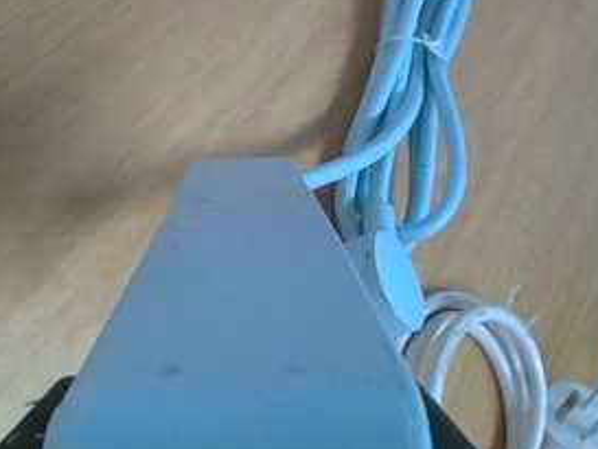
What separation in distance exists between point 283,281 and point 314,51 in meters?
0.250

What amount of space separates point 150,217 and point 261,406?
205 mm

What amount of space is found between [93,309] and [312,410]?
7.55 inches

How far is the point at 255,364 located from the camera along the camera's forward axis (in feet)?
0.245

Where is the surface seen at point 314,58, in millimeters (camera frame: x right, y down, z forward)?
(6, -66, 336)

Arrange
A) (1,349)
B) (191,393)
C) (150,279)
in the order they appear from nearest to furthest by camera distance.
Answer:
(191,393) < (150,279) < (1,349)

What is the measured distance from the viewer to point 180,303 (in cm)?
9.0

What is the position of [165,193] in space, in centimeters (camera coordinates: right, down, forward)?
(-4.3, -1.0, 27.4)

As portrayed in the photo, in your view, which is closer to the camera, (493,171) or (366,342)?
(366,342)

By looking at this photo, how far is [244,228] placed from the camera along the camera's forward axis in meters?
0.122

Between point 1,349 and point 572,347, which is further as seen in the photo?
point 572,347

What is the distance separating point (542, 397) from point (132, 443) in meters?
0.346

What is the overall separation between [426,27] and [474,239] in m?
0.099

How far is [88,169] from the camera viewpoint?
25.4 cm

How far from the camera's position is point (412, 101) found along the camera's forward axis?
342 mm

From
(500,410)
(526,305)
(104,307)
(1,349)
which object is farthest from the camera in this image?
(526,305)

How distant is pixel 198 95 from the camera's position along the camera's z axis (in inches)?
11.39

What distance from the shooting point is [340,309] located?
3.47 inches

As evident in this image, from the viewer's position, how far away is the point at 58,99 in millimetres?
249

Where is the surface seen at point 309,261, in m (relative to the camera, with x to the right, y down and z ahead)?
(0.001, 0.004, 0.106)

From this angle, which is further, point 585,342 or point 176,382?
point 585,342

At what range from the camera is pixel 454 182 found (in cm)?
34.4

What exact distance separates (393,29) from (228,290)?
27.9cm
